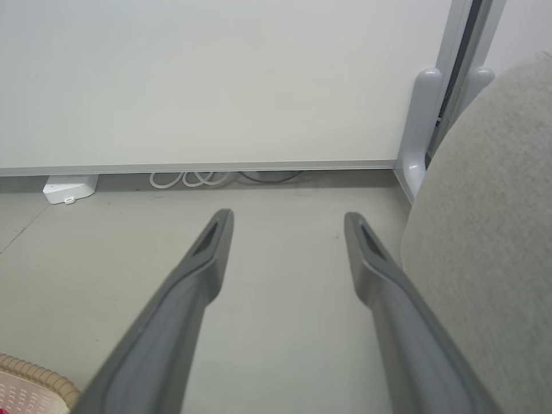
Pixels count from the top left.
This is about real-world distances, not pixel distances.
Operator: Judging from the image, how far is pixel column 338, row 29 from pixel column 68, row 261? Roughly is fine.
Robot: 566mm
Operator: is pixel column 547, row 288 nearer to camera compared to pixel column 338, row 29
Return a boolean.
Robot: true
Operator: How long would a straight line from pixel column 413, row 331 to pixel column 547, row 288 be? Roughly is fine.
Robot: 99mm
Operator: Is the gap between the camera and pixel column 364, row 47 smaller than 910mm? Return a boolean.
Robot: true
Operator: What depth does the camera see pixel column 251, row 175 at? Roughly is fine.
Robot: 643mm
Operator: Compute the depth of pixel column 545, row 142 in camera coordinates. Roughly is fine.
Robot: 128mm
